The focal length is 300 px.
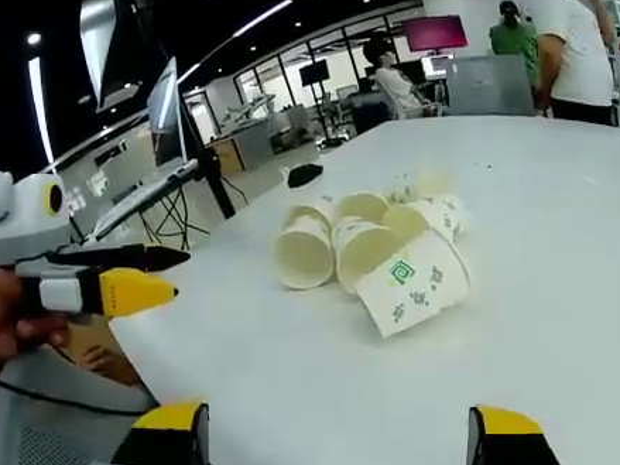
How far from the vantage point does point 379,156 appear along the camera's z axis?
2.384ft

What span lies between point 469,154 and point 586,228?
1.157ft

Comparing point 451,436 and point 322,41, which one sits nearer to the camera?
point 451,436

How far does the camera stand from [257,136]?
4.77 metres

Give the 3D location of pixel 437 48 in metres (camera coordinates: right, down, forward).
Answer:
(1.091, -1.712, 2.147)

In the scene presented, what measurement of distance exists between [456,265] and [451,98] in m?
1.55

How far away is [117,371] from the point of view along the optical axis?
0.54 meters

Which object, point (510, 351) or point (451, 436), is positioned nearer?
point (451, 436)

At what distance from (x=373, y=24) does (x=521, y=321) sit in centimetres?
503.1

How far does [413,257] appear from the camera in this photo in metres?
0.22

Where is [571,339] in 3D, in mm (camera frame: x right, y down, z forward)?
(208, 81, 157)

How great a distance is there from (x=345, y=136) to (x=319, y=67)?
3.885ft

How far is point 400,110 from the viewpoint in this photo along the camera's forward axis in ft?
6.47

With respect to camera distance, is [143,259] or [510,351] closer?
[510,351]

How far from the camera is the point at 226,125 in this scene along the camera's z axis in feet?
16.65

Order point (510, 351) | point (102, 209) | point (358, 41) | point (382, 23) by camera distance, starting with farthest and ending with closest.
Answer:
point (102, 209) > point (358, 41) > point (382, 23) > point (510, 351)

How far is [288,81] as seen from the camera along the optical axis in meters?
5.07

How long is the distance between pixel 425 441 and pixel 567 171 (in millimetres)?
519

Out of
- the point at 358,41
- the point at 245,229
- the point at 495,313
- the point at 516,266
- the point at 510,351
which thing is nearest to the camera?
the point at 510,351

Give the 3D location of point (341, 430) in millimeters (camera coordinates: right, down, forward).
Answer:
(20, 142, 179)

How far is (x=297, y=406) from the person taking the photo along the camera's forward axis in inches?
8.26

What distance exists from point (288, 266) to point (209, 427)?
0.19m

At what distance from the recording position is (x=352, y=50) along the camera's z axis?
4.21m
